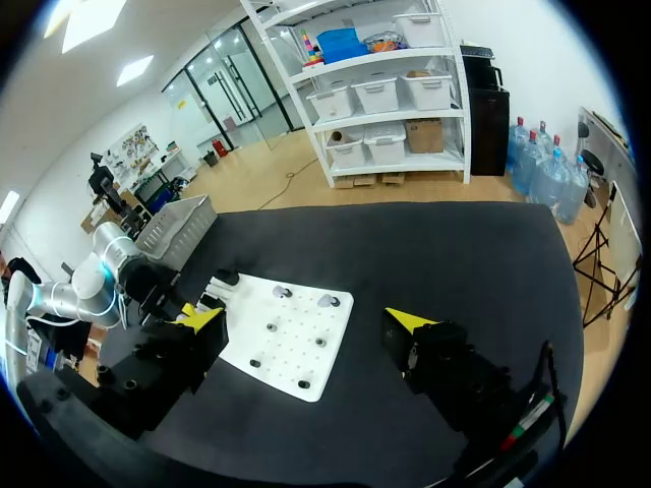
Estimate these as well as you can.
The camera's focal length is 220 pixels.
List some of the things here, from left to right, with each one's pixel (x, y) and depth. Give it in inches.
1. gray plastic basket: [172, 235], 26.8 in
2. white perforated board: [287, 337], 10.9 in
3. white plastic bin: [335, 102], 49.0 in
4. white plastic bin: [351, 154], 60.6 in
5. white plastic bin: [376, 93], 42.8 in
6. white plastic bin: [385, 140], 52.5 in
7. white metal shelf: [407, 110], 43.5 in
8. brown cardboard box: [426, 135], 50.8 in
9. white plastic bin: [431, 90], 35.2 in
10. white metal shelf: [450, 159], 50.8 in

